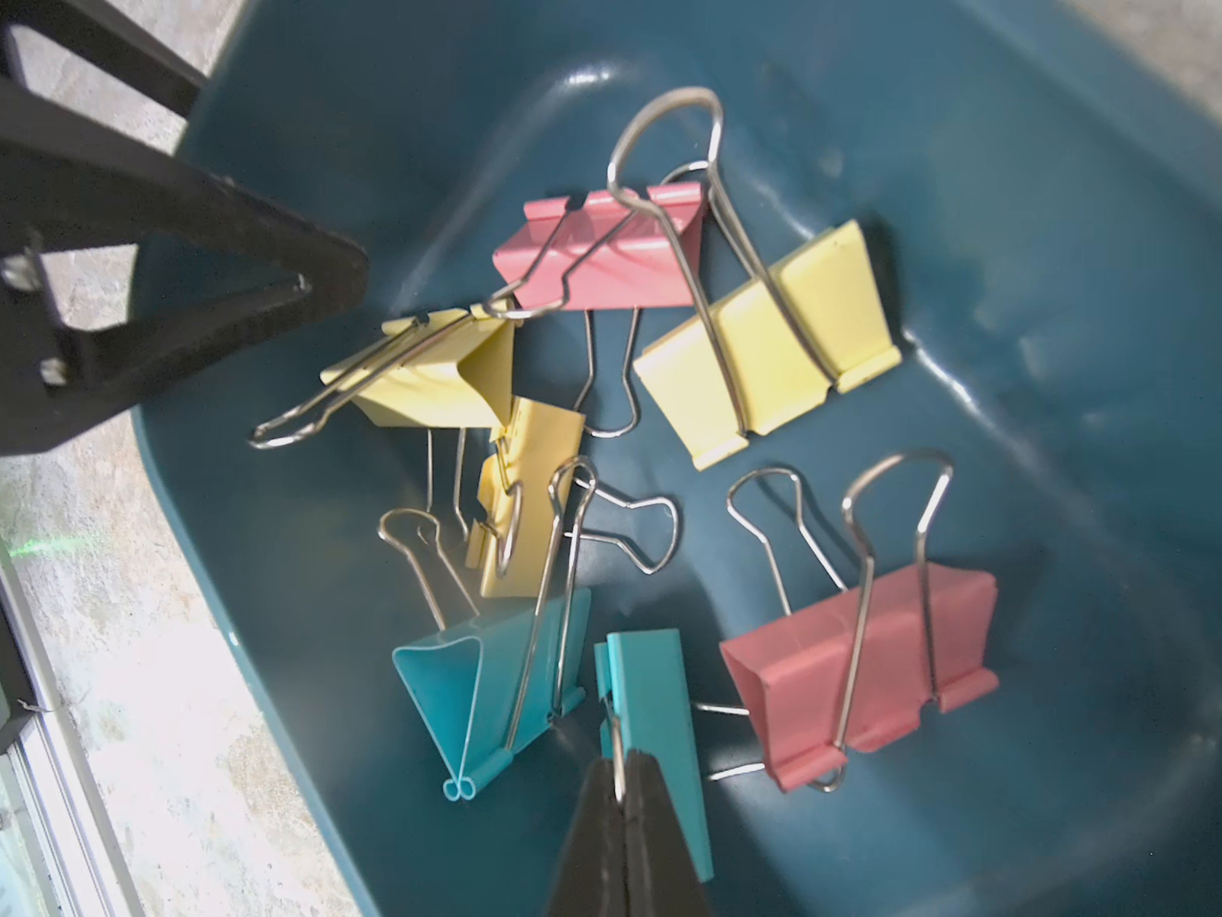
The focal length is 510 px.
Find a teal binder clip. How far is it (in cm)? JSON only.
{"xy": [492, 673], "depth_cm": 11.4}
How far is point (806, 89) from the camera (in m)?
0.09
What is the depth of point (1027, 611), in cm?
10.9
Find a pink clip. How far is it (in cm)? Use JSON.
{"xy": [629, 275], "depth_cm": 12.4}
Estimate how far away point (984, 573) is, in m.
0.11
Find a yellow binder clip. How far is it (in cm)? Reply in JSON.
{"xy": [792, 338], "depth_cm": 10.9}
